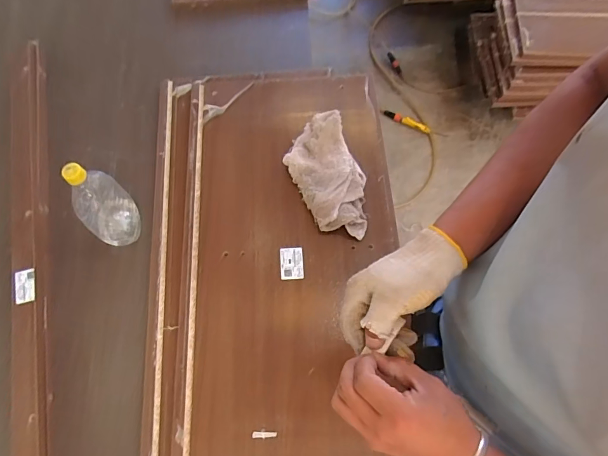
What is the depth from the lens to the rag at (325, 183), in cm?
74.9
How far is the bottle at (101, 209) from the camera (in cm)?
67.8
